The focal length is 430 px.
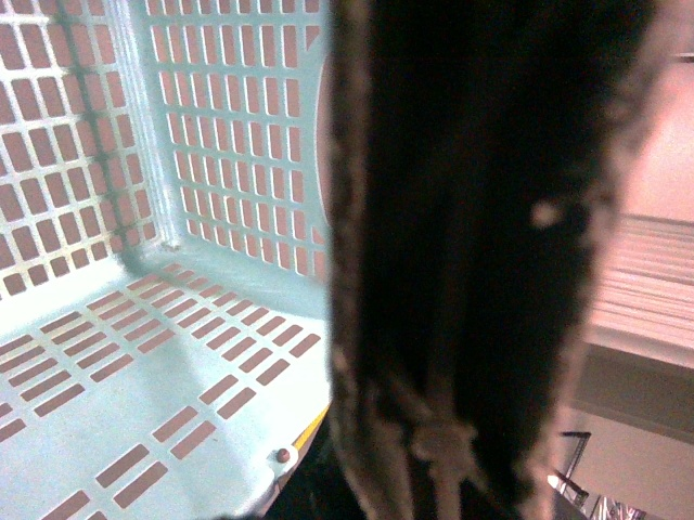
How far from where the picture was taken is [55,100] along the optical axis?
0.844 feet

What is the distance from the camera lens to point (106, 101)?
278mm

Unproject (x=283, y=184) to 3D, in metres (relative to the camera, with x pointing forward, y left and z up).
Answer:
(0.285, 0.041, 0.054)

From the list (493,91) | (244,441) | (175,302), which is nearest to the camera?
(493,91)

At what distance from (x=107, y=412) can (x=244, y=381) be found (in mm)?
71

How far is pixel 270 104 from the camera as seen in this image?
263 millimetres

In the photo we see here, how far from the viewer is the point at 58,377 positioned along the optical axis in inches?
9.52

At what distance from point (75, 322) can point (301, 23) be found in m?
0.23

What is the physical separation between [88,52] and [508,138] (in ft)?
0.94

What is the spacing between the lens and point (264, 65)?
25.4 centimetres

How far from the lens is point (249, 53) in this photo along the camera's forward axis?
0.25 metres

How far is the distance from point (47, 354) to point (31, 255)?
68 millimetres

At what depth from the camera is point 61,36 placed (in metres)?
0.25

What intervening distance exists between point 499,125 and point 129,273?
30.7 cm

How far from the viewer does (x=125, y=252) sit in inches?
12.83

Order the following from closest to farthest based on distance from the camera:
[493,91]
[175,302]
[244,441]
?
[493,91], [244,441], [175,302]

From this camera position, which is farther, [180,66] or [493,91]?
[180,66]

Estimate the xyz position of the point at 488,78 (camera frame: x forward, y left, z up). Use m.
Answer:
(0.065, -0.021, 0.028)

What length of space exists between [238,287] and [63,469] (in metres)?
0.14

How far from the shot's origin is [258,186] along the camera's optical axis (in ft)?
0.97

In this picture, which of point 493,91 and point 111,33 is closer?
point 493,91

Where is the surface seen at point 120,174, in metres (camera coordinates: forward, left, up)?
(0.302, 0.158, 0.064)
